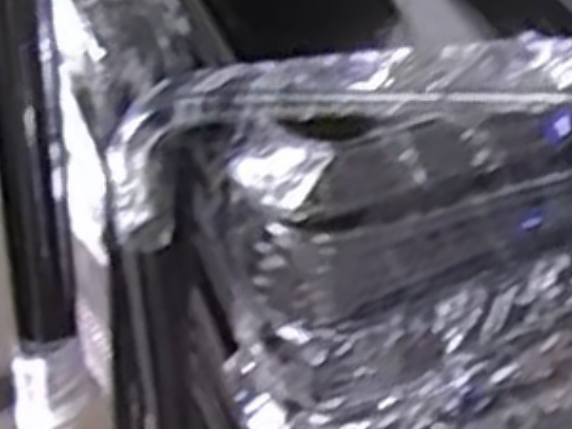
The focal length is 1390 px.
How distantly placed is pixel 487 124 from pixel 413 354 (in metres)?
0.194

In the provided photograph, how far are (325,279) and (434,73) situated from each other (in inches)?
7.10

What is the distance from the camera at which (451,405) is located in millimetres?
1095

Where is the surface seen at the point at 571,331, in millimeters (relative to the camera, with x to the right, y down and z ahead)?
(225, 92, 1098)

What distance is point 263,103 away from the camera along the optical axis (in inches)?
34.28

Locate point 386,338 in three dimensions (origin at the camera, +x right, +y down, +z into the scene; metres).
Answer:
(0.073, 0.090, 1.010)

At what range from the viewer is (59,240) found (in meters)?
1.440

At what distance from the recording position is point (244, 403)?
1142 mm

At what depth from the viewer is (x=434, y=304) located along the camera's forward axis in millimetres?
1010

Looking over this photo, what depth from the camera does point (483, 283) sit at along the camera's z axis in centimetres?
101.4

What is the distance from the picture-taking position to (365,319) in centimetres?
101.4

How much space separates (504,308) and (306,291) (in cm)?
15.1

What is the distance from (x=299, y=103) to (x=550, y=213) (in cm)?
26.1

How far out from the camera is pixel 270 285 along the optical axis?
3.271ft

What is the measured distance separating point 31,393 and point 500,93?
83.0 centimetres

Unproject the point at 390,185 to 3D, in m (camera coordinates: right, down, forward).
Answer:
(0.070, -0.020, 0.925)

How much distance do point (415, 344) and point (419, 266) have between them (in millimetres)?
61

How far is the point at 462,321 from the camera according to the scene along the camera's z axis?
102.1 cm
